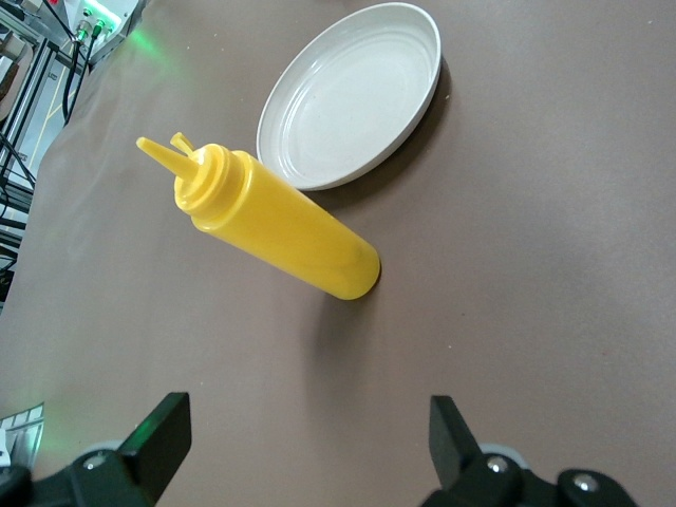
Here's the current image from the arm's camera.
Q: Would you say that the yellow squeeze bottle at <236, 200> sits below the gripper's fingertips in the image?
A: no
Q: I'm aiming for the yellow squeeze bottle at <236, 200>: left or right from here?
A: left
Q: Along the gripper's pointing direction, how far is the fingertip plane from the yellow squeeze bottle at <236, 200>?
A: 5.3 cm
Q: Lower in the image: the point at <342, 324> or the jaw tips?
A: the jaw tips
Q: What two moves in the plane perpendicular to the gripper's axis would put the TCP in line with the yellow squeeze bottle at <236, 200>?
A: 4.2 cm left, 8.2 cm up
